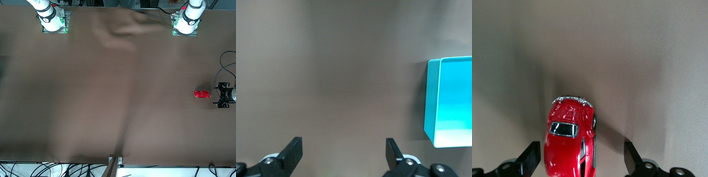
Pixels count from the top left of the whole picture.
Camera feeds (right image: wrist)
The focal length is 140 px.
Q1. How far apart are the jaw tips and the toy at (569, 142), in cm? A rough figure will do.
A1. ~5 cm.

